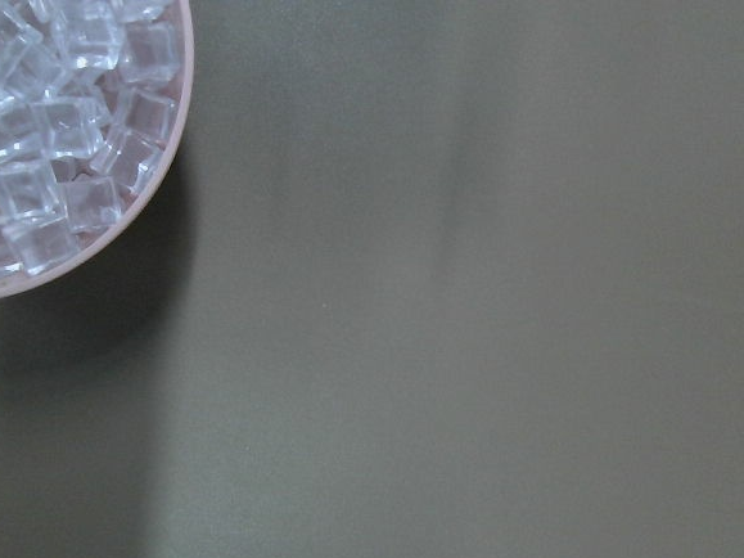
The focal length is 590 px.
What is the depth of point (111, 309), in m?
0.333
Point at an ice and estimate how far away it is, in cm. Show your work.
Position in the image: (43, 241)
Edges: (15, 254), (68, 225)
Span in the image = √((68 - 15)² + (254 - 225)²) = 60 px
Real span ≈ 2.6 cm
Distance = focal length × real span / span in the image = 590 × 2.6 / 60 = 25.6 cm
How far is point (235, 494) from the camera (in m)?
0.349
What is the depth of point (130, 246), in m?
0.333
